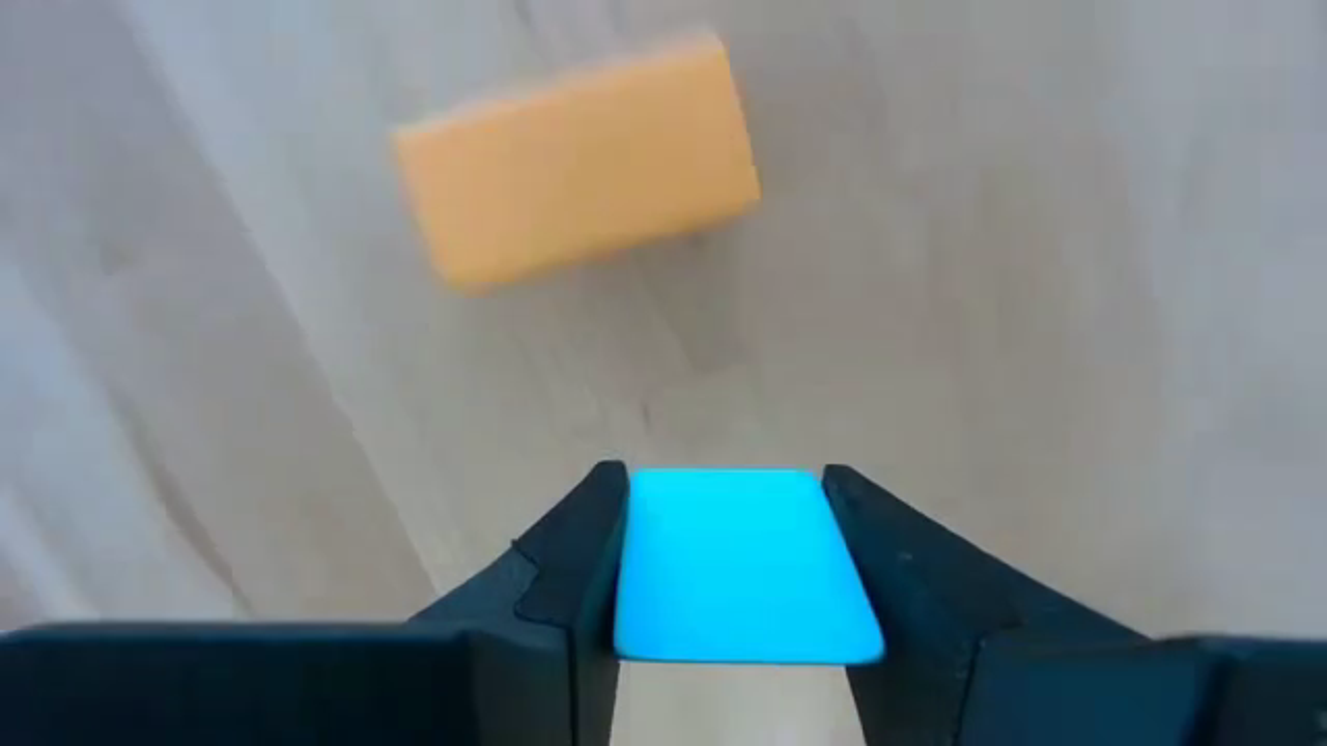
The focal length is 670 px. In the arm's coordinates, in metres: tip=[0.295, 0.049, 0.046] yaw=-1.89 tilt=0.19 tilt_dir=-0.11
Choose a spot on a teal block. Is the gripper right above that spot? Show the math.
Teal block: pixel (724, 570)
Going straight down, the gripper lands at: (731, 496)
Offset right in the image ≈ -0.002 m
Offset up in the image ≈ 0.002 m
Image right, in the arm's axes = (cos(yaw), sin(yaw)) = (cos(-1.89), sin(-1.89)) = (-0.314, -0.949)
Image up, in the arm's axes = (-sin(yaw), cos(yaw)) = (0.949, -0.314)
Move = offset right × image right + offset up × image up = -0.002 × (-0.314, -0.949) + 0.002 × (0.949, -0.314) = (0.003, 0.001) m
New position = tip + move = (0.295, 0.049) + (0.003, 0.001) = (0.298, 0.050) m
Distance to move = √(0.003² + 0.001²) = 0.003 m
Lined up (within 0.02 m)? 0.003 < 0.02, so yes
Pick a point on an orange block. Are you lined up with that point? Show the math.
Orange block: pixel (577, 158)
Going straight down, the gripper lands at: (731, 496)
Offset right in the image ≈ -0.027 m
Offset up in the image ≈ 0.056 m
Image right, in the arm's axes = (cos(yaw), sin(yaw)) = (cos(-1.89), sin(-1.89)) = (-0.314, -0.949)
Image up, in the arm's axes = (-sin(yaw), cos(yaw)) = (0.949, -0.314)
Move = offset right × image right + offset up × image up = -0.027 × (-0.314, -0.949) + 0.056 × (0.949, -0.314) = (0.062, 0.008) m
New position = tip + move = (0.295, 0.049) + (0.062, 0.008) = (0.357, 0.057) m
Distance to move = √(0.062² + 0.008²) = 0.063 m
Lined up (within 0.02 m)? 0.063 ≥ 0.02, so no
